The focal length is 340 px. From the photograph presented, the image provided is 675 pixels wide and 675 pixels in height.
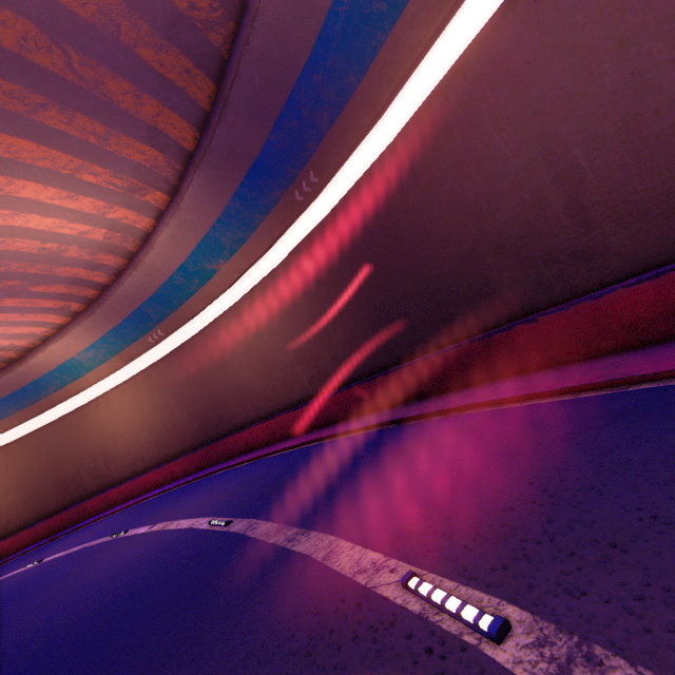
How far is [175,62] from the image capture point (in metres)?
9.39

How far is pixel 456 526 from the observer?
4105mm

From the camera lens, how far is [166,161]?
12.4 m

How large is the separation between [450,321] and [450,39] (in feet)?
23.6

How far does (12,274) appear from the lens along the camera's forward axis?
1484cm

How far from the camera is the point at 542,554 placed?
123 inches

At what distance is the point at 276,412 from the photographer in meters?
17.9

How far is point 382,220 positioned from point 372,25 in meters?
4.85

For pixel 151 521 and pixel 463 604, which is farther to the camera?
pixel 151 521

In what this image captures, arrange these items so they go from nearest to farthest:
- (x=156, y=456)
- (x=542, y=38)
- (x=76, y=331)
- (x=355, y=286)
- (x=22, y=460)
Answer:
1. (x=542, y=38)
2. (x=355, y=286)
3. (x=76, y=331)
4. (x=156, y=456)
5. (x=22, y=460)

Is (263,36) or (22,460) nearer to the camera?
(263,36)

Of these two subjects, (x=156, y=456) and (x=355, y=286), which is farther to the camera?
(x=156, y=456)

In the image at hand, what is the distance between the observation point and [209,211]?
1434cm

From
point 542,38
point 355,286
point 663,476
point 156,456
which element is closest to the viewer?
point 663,476

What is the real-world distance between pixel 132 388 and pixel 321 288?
17.1m

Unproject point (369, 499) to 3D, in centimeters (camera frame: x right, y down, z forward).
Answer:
(57, 287, 599)

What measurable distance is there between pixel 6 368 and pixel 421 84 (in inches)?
1112

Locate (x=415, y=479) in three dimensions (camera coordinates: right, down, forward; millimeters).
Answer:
(1361, 2491, 5926)

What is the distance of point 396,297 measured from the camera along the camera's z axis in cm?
1173

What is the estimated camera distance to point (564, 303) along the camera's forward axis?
7879mm

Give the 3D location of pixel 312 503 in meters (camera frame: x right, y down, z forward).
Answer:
(-0.52, 3.48, 7.07)

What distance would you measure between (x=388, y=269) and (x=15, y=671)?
40.7 ft

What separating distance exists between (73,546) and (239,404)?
984cm
